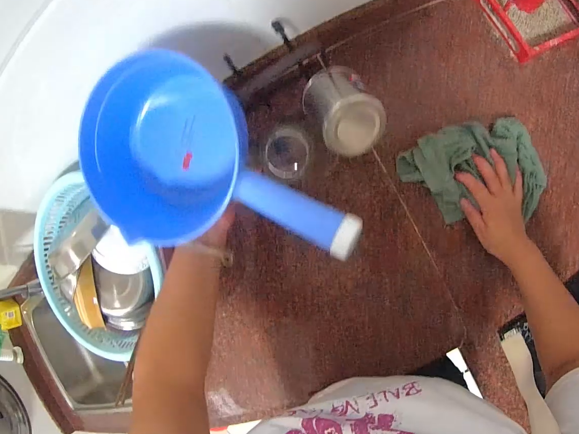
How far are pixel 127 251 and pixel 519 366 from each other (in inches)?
20.81

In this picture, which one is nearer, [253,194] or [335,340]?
[253,194]

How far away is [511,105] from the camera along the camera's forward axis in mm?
388

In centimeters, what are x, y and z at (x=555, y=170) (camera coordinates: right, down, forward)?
(43.2, -6.8, 37.2)

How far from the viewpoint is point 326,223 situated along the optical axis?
0.774 feet

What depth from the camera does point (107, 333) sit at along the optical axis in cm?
46.8

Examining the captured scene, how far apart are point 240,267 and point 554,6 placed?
2.515 feet

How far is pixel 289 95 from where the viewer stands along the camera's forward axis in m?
0.466

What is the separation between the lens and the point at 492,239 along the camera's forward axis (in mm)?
368

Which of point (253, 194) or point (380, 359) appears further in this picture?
point (380, 359)

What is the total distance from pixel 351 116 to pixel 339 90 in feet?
0.144

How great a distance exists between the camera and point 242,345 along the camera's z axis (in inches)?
20.62

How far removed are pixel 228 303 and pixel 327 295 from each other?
174mm

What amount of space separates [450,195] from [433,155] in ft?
0.220

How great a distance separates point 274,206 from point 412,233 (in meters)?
0.279

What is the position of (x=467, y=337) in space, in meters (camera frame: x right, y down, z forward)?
(0.281, 0.206, 0.425)

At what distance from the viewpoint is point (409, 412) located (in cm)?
23.0

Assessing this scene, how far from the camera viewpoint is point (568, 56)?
1.114ft

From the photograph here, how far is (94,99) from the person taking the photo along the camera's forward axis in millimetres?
245

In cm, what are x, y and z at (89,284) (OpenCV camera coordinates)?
(-29.9, 10.4, 38.7)
